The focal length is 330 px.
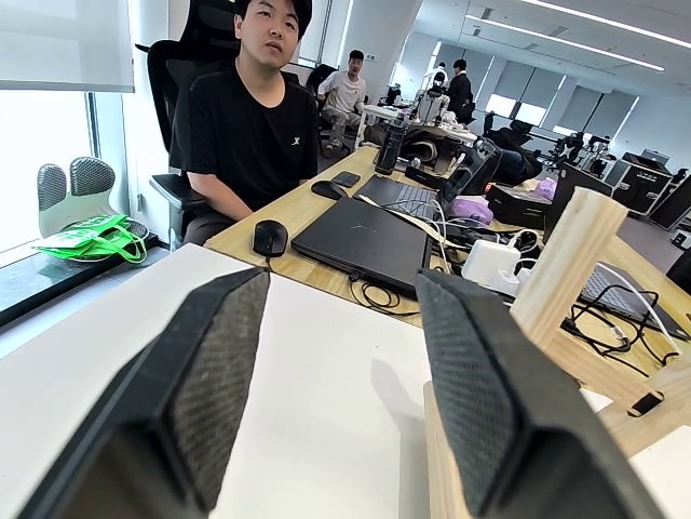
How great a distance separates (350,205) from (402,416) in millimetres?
578

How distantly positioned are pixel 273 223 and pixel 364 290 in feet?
0.682

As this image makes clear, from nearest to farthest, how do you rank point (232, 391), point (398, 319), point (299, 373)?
1. point (232, 391)
2. point (299, 373)
3. point (398, 319)

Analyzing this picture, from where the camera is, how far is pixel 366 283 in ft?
1.861

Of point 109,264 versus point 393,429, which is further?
point 109,264

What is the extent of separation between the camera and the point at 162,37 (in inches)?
44.93

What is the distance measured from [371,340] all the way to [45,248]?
5.034ft

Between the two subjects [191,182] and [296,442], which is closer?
[296,442]

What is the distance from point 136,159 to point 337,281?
137.7 centimetres

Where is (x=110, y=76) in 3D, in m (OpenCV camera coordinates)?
(-0.929, -0.766, 1.304)

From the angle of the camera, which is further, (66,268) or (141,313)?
(66,268)

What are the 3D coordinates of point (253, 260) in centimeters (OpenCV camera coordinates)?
(-15.0, -1.3, 54.3)

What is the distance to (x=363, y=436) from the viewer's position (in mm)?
317

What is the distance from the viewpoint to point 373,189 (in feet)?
3.446

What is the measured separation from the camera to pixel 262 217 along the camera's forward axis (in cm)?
69.5

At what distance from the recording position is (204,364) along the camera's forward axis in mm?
61

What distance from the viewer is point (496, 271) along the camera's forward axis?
584mm

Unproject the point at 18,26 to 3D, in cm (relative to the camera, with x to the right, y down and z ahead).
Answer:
(-101.7, -75.6, 97.3)

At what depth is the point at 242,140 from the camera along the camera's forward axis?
95.9cm

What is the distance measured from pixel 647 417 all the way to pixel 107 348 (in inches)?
17.89

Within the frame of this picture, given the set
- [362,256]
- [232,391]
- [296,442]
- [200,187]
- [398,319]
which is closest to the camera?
[232,391]

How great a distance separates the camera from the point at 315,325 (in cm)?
43.4

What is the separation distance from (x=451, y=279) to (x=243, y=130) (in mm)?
1003
